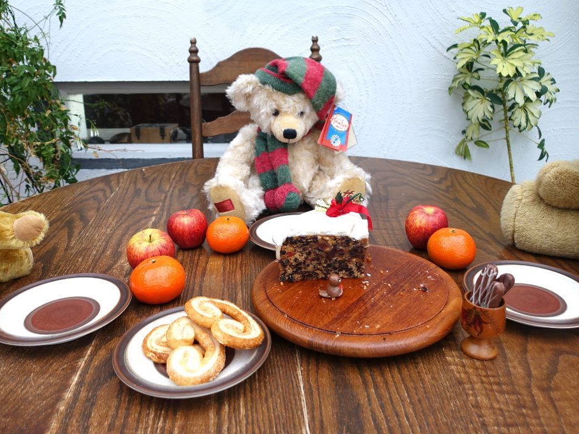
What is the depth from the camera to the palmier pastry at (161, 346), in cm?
65.9
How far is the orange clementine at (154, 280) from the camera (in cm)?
80.3
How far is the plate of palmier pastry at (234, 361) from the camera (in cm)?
64.7
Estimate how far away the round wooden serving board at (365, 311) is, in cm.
75.4
